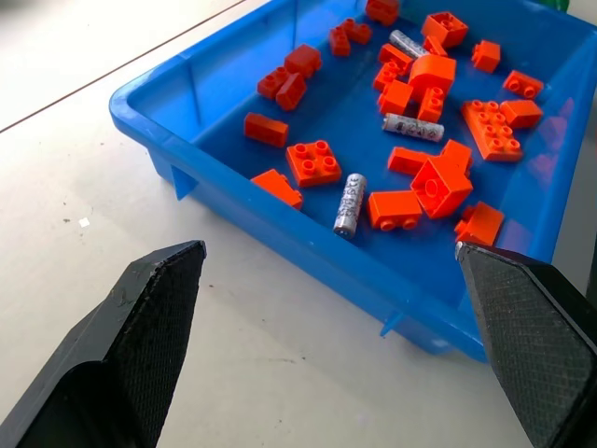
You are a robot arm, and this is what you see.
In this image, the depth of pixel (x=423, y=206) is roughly twenty-five centimetres.
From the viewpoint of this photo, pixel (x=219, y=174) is eighteen centimetres away.
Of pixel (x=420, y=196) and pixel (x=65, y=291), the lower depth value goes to pixel (x=65, y=291).
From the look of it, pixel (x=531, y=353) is seven centimetres from the camera.
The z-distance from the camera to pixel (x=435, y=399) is nineteen centimetres.
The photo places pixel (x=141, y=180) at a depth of twenty-four centimetres.
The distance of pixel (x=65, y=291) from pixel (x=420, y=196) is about twenty-two centimetres.
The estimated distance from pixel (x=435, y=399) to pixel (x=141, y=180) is twenty-one centimetres.
